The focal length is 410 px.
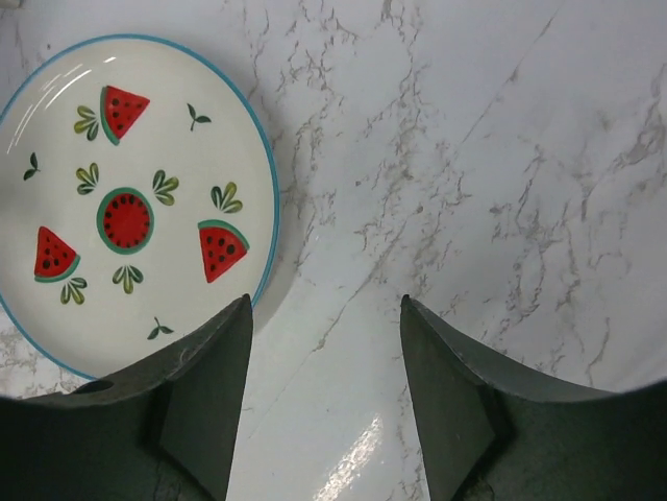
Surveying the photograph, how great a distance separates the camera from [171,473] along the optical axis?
7.4 cm

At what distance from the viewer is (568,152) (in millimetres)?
203

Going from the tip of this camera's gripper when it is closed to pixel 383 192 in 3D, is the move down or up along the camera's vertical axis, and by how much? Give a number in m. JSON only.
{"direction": "up", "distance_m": 0.053}

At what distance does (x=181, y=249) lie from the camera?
0.252m

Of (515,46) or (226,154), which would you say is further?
(226,154)

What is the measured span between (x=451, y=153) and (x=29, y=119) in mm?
278

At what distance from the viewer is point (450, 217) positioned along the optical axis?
21.6 centimetres

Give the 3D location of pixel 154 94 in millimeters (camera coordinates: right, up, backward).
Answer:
(-111, 98, -253)

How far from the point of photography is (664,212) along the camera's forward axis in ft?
0.637

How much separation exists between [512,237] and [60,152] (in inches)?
11.31

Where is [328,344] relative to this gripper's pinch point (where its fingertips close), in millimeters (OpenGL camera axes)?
(0, -33, -84)

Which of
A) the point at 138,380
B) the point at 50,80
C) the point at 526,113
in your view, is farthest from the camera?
the point at 50,80

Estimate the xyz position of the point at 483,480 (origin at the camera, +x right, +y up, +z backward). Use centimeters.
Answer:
(2.7, -4.1, -7.2)

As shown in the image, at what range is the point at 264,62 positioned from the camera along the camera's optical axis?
23.7 centimetres

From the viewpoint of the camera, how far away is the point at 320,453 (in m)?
0.236

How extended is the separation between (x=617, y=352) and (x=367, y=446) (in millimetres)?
139

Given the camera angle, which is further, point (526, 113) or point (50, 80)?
point (50, 80)

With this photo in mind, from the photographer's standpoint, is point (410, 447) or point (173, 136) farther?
point (173, 136)

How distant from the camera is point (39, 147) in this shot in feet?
0.899

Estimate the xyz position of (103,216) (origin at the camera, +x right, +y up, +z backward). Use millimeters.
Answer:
(-148, 23, -263)

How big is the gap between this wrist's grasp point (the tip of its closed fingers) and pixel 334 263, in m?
0.084

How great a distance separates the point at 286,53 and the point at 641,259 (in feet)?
0.710

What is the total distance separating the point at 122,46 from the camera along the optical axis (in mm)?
251

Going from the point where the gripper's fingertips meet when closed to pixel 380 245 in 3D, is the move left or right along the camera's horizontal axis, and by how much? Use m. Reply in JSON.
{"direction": "right", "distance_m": 0.029}

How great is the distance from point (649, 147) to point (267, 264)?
20.3 centimetres

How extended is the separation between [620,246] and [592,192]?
3.0 cm

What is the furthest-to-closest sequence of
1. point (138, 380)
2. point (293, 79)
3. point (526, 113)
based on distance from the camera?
point (293, 79)
point (526, 113)
point (138, 380)
